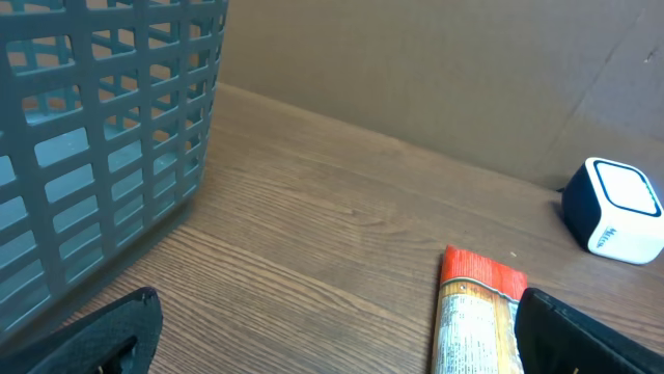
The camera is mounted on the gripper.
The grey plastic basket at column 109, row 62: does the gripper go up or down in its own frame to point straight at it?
Up.
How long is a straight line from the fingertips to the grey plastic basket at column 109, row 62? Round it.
0.17m.
